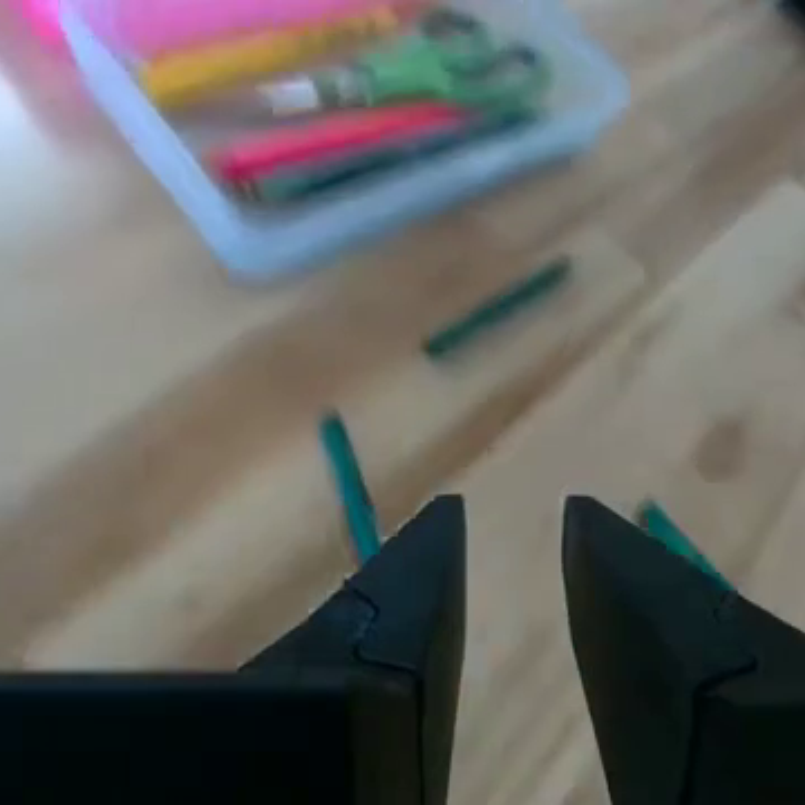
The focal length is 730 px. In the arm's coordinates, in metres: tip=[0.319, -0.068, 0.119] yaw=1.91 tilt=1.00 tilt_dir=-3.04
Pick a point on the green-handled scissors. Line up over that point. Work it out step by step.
Green-handled scissors: at (448, 65)
Spot straight below the gripper: (349, 710)
Offset right in the image ≈ 0.018 m
Offset up in the image ≈ 0.288 m
Image right, in the arm's axes = (cos(yaw), sin(yaw)) = (cos(1.91), sin(1.91)) = (-0.333, 0.943)
Image up, in the arm's axes = (-sin(yaw), cos(yaw)) = (-0.943, -0.333)
Move = offset right × image right + offset up × image up = 0.018 × (-0.333, 0.943) + 0.288 × (-0.943, -0.333) = (-0.278, -0.079) m
Target = tip + move = (0.319, -0.068) + (-0.278, -0.079) = (0.041, -0.147) m
Length of the move = √((-0.278)² + (-0.079)²) = 0.289 m
Already lined up (within 0.02 m)? 0.289 ≥ 0.02, so no
